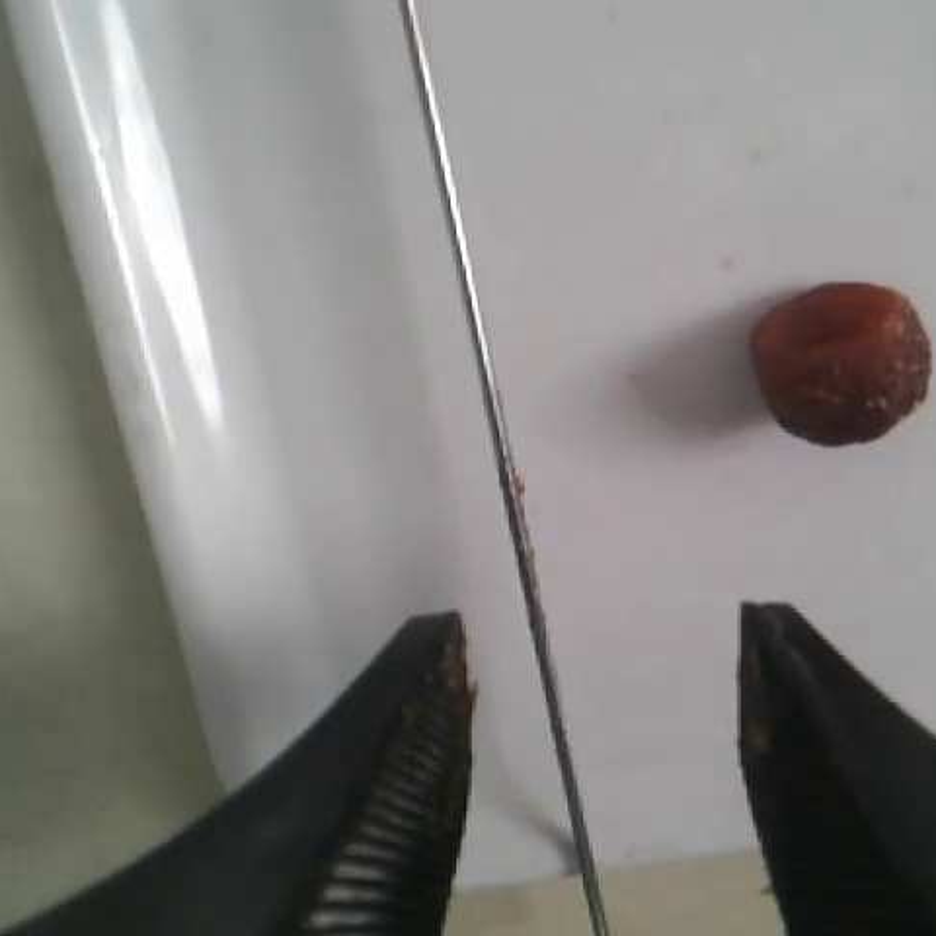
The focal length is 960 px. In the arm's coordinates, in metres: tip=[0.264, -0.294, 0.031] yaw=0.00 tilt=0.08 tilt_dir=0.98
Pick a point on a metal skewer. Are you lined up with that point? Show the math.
Metal skewer: at (504, 459)
Where the gripper would land: (584, 548)
Offset right in the picture ≈ -0.013 m
Offset up in the picture ≈ 0.015 m
Picture right, in the arm's axes = (cos(yaw), sin(yaw)) = (cos(0.00), sin(0.00)) = (1.000, 0.000)
Picture up, in the arm's axes = (-sin(yaw), cos(yaw)) = (0.000, 1.000)
Move = offset right × picture right + offset up × picture up = -0.013 × (1.000, 0.000) + 0.015 × (0.000, 1.000) = (-0.013, 0.015) m
Goal = tip + move = (0.264, -0.294) + (-0.013, 0.015) = (0.251, -0.279) m
Length of the move = √((-0.013)² + 0.015²) = 0.01985 m
Lined up (within 0.02 m)? 0.01985 < 0.02, so yes
